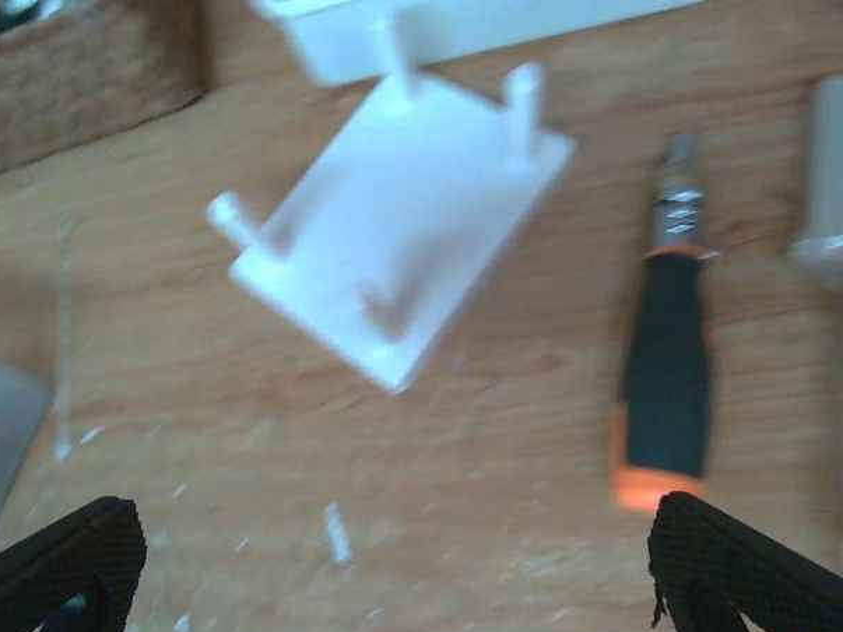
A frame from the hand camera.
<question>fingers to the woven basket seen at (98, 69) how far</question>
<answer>334 mm.</answer>
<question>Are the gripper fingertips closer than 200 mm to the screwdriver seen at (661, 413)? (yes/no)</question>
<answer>Yes.</answer>
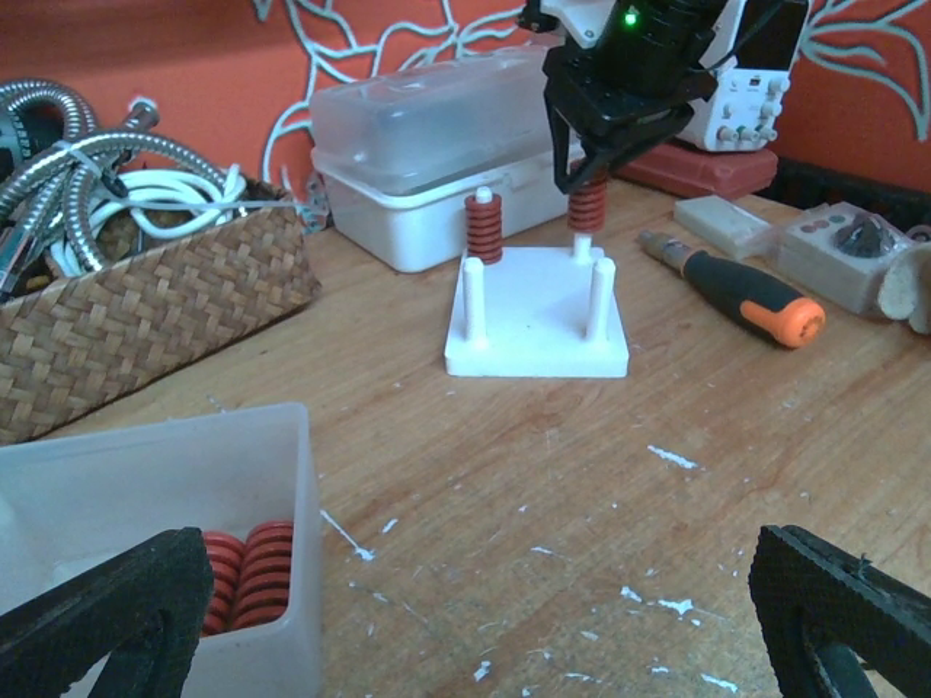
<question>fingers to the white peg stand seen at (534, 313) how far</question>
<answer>323 mm.</answer>
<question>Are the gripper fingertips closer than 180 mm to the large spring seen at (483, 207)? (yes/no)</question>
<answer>No.</answer>
